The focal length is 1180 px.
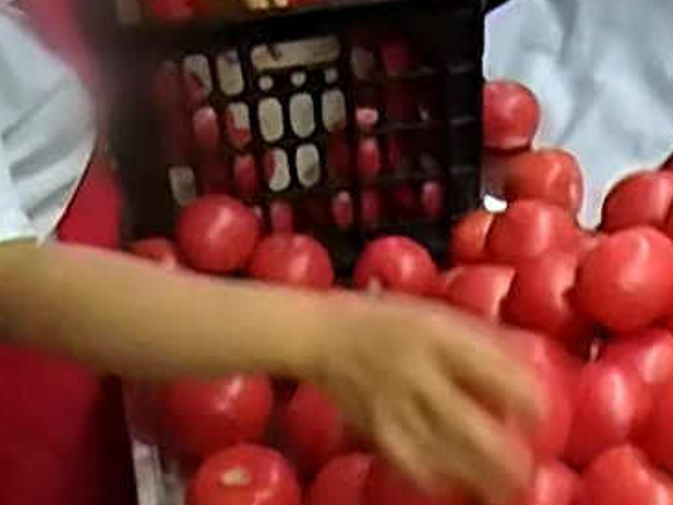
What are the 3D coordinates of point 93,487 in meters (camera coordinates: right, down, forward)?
(-0.214, 0.206, 1.049)

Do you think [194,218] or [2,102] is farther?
[194,218]

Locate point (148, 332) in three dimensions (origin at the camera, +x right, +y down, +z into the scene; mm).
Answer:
(-115, 49, 724)

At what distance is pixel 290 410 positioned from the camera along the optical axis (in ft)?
2.74

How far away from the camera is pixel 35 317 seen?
2.397 ft

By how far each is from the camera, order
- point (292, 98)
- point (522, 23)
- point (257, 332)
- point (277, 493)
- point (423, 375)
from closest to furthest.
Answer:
1. point (423, 375)
2. point (257, 332)
3. point (277, 493)
4. point (292, 98)
5. point (522, 23)

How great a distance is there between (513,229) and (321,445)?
22.3 centimetres

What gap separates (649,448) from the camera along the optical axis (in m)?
0.65

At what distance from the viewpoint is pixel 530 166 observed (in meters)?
1.06

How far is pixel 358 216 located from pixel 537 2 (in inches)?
16.63

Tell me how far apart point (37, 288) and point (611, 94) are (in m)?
0.65

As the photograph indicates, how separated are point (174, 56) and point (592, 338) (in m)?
0.40

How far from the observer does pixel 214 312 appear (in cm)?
71.1

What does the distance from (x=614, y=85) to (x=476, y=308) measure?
395 mm

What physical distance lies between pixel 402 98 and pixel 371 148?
0.169 ft

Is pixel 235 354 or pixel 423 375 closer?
pixel 423 375

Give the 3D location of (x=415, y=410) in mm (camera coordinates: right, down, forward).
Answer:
(42, 84, 634)

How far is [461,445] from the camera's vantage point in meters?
0.62

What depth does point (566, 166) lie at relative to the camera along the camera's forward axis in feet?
3.47

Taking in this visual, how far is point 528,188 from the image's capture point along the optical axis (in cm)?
106.2

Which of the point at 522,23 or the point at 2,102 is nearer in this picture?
the point at 2,102

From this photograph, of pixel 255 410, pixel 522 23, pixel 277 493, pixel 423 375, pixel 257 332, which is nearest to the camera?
pixel 423 375

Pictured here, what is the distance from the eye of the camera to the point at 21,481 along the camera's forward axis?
39.69 inches
